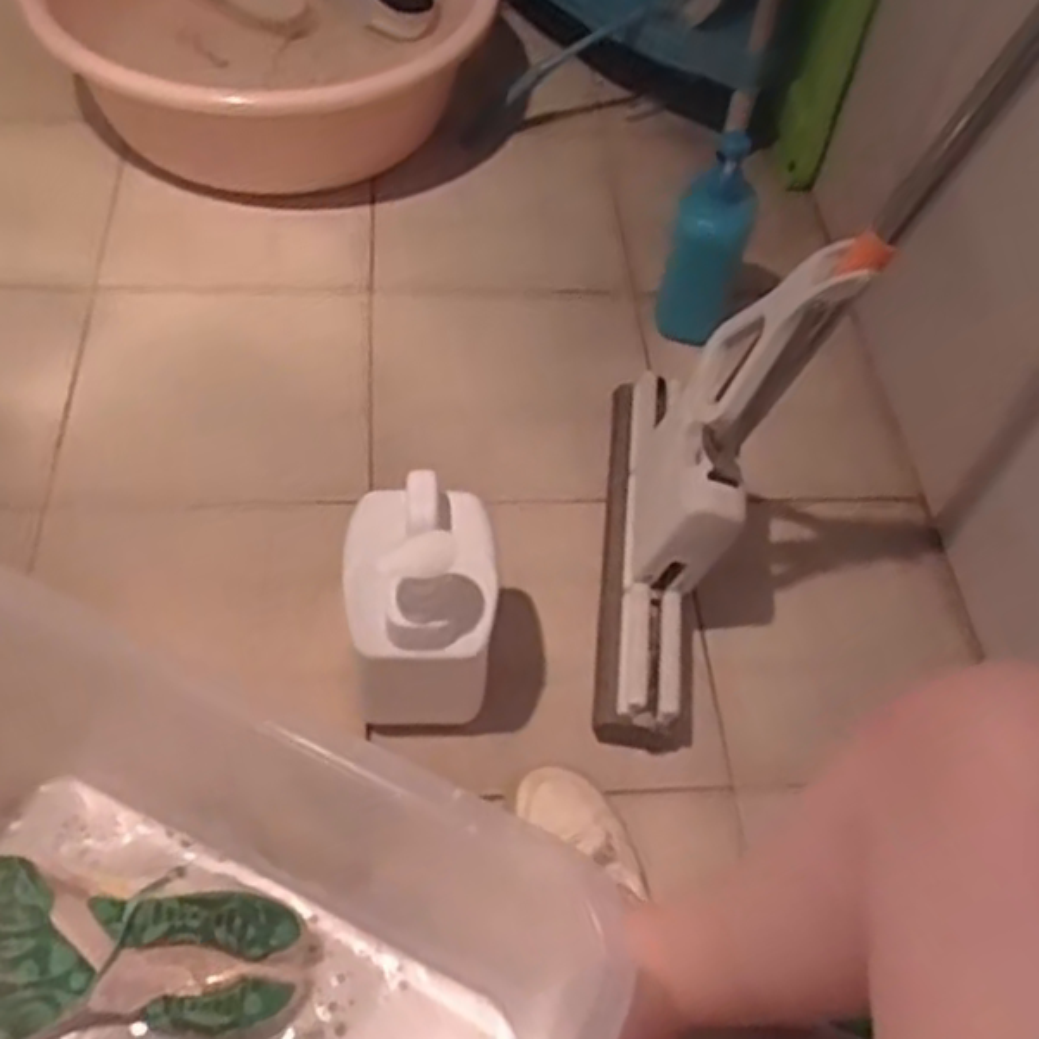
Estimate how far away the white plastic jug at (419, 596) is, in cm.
88.2
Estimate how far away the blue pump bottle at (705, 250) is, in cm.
114.6
